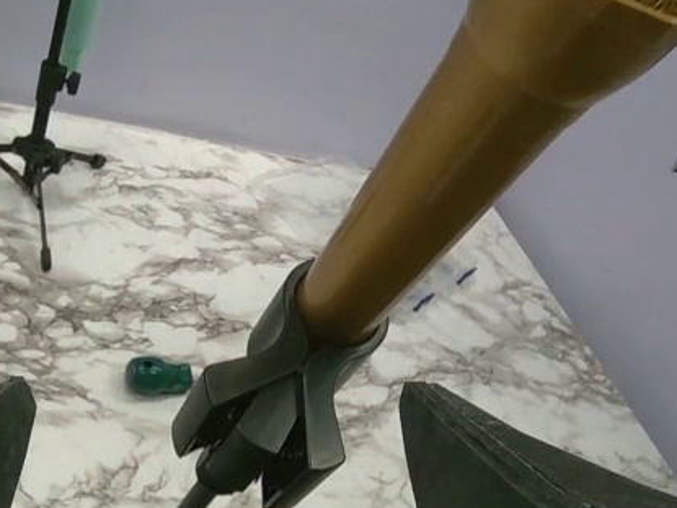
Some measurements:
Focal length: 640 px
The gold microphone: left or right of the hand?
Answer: Right
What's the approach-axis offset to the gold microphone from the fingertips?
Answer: Approximately 3.9 centimetres
